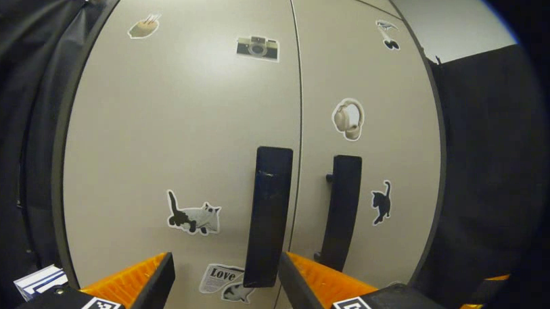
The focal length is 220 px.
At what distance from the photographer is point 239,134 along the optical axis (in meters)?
0.188

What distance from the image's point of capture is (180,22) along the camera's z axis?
187mm

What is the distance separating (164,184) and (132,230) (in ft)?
0.201

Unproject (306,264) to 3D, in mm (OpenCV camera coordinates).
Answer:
(25, 80, 124)

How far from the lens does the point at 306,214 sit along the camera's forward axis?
19.5cm

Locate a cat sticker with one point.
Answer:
[195,216]

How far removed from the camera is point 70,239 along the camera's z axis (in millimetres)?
133

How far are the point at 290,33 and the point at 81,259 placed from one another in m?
0.375

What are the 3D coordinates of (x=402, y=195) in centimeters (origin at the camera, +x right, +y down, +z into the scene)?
(15.8, 5.3, 22.7)

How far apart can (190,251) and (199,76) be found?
0.188 meters

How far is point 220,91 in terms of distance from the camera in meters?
0.188

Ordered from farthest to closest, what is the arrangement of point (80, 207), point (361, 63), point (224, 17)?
point (361, 63)
point (224, 17)
point (80, 207)

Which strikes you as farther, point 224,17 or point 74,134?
point 224,17

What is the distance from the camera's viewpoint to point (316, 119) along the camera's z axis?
0.207 m

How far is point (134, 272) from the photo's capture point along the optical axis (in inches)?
3.48

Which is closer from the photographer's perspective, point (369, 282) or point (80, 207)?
point (80, 207)

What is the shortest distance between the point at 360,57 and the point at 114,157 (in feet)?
0.995

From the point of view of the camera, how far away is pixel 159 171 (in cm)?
16.8
